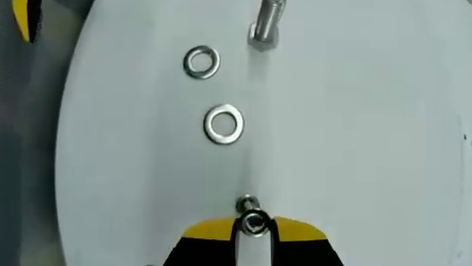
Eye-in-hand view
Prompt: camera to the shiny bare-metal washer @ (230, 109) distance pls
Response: approximately 7.6 in

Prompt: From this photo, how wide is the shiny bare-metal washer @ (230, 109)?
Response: approximately 1.4 in

